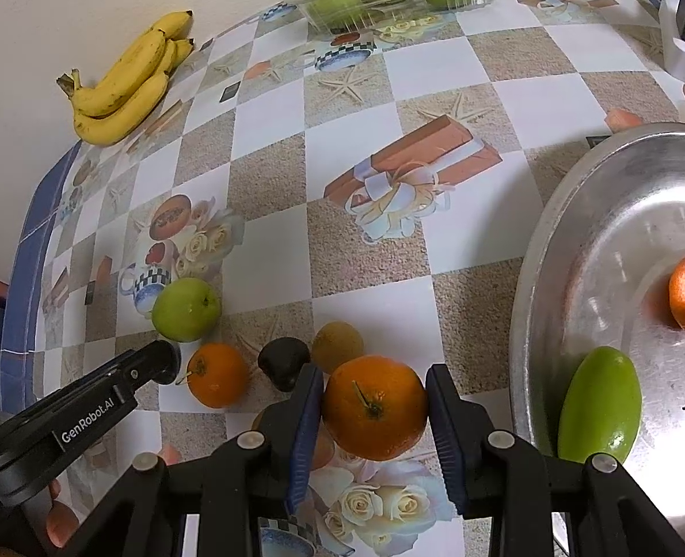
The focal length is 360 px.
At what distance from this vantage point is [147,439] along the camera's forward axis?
214mm

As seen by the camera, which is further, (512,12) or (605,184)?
(512,12)

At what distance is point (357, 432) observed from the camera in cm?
10.1

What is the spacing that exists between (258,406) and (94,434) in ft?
0.324

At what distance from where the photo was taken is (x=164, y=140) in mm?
308

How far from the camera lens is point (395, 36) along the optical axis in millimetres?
232

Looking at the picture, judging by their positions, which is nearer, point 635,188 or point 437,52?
point 635,188

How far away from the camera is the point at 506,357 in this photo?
0.146 m

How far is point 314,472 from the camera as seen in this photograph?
0.535 ft

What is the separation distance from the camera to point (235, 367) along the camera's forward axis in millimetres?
177

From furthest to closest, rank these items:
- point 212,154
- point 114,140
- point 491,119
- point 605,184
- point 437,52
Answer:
point 114,140
point 212,154
point 437,52
point 491,119
point 605,184

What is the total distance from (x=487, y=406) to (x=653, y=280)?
0.105 metres

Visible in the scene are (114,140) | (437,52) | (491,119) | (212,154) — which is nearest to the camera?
(491,119)

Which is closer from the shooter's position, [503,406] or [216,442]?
[503,406]

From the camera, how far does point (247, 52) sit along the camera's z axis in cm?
30.8

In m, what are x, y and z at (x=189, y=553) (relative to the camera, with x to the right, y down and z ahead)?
(-0.110, 0.186, 0.170)

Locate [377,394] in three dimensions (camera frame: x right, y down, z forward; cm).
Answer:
(1.0, 3.5, 10.2)

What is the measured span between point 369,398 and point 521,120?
176 millimetres

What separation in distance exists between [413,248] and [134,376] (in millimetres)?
165

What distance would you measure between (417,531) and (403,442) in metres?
0.078

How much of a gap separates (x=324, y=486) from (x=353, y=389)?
9.1cm

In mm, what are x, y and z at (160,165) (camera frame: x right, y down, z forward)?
(-177, -109, 296)

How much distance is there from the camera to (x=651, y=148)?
0.115 m
